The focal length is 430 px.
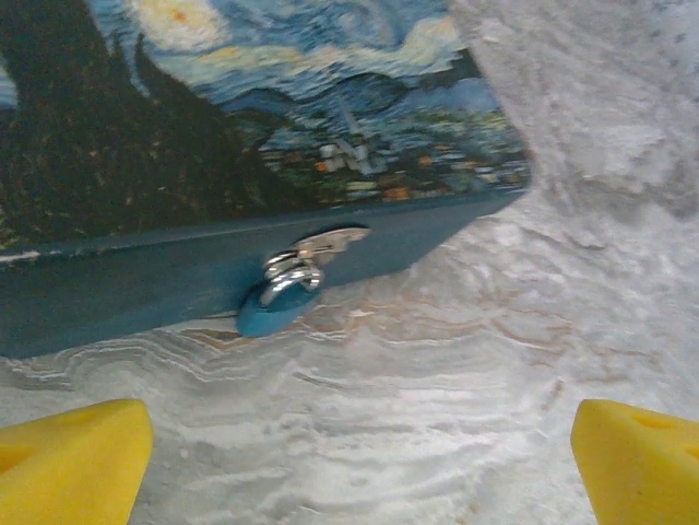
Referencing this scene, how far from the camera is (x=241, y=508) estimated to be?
0.133 m

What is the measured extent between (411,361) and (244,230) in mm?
116

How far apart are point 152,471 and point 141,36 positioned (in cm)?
11.8

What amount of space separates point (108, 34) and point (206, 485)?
0.409 ft

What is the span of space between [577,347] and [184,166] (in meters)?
0.233

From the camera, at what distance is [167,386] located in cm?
13.8

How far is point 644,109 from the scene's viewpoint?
44.3 cm

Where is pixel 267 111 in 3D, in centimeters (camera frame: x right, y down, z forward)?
(-2.0, -3.8, 10.7)

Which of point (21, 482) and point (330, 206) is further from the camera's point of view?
point (330, 206)

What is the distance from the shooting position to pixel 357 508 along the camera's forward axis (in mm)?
149

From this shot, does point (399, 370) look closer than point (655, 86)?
Yes

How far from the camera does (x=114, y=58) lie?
3.58 inches

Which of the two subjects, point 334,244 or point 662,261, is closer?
point 334,244

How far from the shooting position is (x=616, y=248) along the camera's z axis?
1.002ft

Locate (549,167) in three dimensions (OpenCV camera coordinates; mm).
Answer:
(148, -69, 312)

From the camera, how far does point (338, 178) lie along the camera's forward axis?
110 mm

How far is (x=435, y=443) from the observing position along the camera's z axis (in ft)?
0.571

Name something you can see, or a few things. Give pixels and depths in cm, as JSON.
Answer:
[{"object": "clasp", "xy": [328, 241], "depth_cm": 11.9}, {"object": "tiny blue padlock", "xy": [281, 302], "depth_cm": 13.9}]
